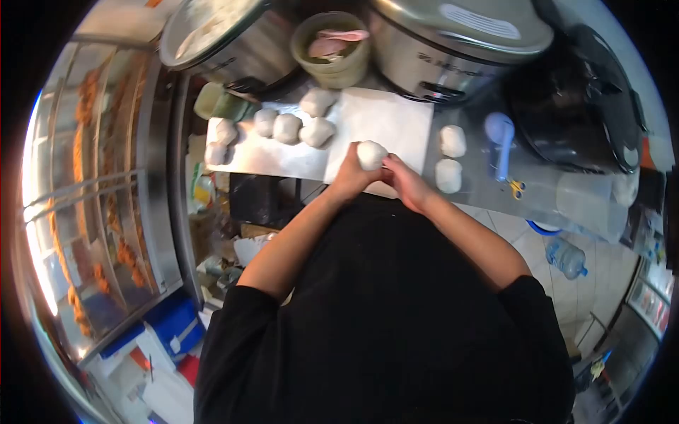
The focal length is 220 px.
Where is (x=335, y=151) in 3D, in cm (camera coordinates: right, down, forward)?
(-4.3, -19.1, 58.4)

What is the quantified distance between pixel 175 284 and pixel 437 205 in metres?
1.14

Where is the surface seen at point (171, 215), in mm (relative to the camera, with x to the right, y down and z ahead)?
(-782, -21, 713)

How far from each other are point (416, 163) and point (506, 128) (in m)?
0.30

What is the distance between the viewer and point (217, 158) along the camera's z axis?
0.59m

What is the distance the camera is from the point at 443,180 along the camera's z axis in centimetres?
52.5

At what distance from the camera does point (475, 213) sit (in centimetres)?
140.2

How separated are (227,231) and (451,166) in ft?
5.21

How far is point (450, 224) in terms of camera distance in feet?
1.19

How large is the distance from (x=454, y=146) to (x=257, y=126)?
1.791 feet

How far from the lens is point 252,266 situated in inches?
13.64

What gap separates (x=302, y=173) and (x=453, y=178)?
1.398 ft

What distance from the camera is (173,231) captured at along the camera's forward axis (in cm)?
73.4

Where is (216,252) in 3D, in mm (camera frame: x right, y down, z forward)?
(-1027, 246, 1434)

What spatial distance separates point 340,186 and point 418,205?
155 mm

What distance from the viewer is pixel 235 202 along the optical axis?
1110 millimetres

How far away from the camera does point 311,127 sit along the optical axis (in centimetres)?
53.0

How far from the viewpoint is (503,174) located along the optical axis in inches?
19.83
